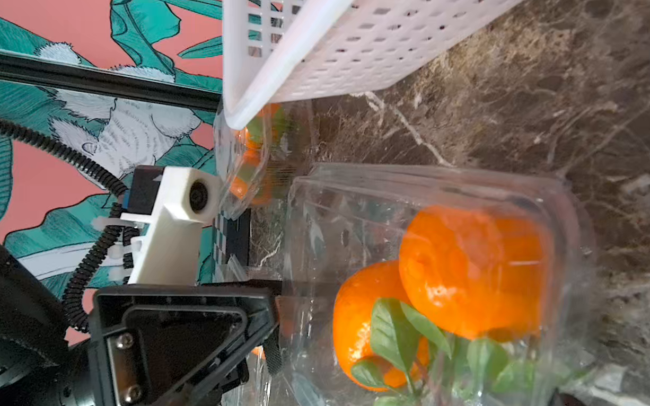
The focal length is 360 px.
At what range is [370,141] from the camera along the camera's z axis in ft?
0.911

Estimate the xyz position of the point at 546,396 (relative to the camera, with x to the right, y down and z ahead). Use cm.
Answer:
(9.0, 7.3, 13.4)

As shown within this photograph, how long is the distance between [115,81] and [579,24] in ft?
2.492

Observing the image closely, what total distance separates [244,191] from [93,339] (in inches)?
9.12

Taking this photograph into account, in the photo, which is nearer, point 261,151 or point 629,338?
point 629,338

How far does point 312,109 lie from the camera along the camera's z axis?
381mm

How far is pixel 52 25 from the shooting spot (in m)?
0.578

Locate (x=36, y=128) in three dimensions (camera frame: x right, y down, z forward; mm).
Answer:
(-482, -117, 663)

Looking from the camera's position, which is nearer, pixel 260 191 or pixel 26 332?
pixel 26 332

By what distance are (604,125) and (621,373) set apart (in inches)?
3.43

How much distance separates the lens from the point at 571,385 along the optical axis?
135 millimetres

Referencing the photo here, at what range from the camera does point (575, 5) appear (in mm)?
138

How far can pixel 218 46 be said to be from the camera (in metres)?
0.624

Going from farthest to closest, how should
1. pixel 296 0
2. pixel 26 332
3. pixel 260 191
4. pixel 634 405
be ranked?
pixel 260 191 → pixel 296 0 → pixel 26 332 → pixel 634 405

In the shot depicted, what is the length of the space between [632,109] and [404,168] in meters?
0.131

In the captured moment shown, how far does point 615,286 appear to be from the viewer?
0.122 m

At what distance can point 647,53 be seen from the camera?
0.115m

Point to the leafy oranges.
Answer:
(471,266)
